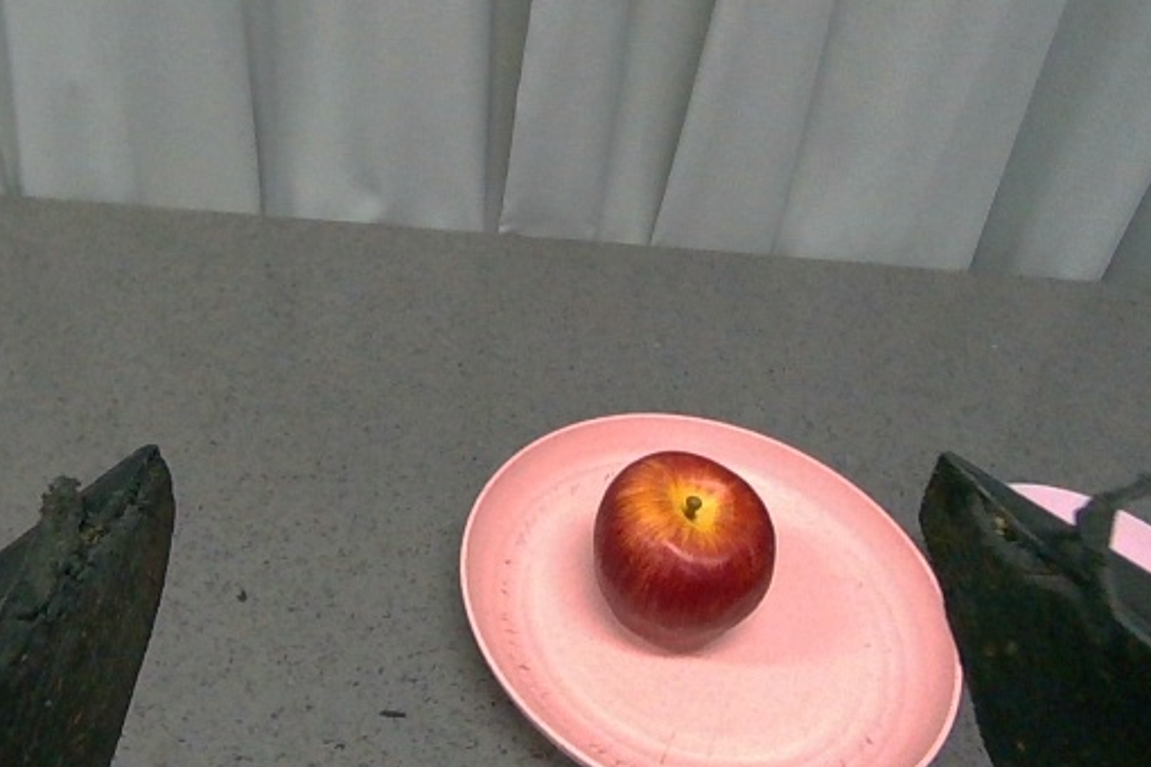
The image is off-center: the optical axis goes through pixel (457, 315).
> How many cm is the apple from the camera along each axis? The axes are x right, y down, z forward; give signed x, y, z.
9.6, 9.1, 38.6
